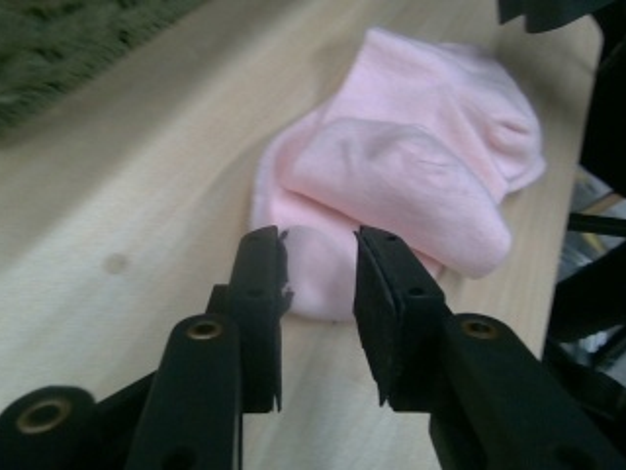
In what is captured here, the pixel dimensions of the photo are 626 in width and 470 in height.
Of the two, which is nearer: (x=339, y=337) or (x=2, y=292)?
(x=2, y=292)

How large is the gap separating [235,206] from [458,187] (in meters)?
0.070

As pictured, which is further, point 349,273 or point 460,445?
point 349,273

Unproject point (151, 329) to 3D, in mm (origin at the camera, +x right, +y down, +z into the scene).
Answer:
(-44, 26, 113)

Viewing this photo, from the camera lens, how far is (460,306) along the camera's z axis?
0.170m

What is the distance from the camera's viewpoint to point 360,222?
14.8 centimetres

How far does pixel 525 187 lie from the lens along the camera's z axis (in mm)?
222

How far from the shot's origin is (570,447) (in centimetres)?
5.0

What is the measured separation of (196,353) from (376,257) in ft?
0.149

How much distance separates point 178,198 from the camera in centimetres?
13.1

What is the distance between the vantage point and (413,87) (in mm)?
188

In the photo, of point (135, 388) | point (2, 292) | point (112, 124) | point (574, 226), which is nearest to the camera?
point (135, 388)

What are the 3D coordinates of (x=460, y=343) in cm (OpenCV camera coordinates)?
(2.3, 1.7, 6.9)

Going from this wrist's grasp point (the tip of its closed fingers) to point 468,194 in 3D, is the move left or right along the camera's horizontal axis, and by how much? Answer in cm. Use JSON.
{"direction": "right", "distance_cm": 4.5}

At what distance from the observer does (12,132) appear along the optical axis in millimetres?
114

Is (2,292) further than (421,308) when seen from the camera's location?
Yes

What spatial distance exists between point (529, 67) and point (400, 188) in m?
0.205

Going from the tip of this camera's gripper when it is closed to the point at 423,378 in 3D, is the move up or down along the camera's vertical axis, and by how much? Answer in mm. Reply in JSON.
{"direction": "down", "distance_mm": 20}

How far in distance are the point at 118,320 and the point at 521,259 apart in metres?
0.171

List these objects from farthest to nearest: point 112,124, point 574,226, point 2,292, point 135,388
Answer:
point 574,226 → point 112,124 → point 2,292 → point 135,388

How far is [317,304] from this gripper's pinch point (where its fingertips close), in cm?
2.0

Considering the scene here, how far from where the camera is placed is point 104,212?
0.389ft

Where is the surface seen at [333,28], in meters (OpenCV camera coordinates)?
(0.009, -0.097, 0.200)

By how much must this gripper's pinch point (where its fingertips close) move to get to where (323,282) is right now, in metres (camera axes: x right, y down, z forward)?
(0.002, 0.007, 0.008)

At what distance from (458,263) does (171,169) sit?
0.099 metres

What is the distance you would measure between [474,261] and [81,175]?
12.4 centimetres

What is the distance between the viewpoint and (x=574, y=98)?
28.7 cm
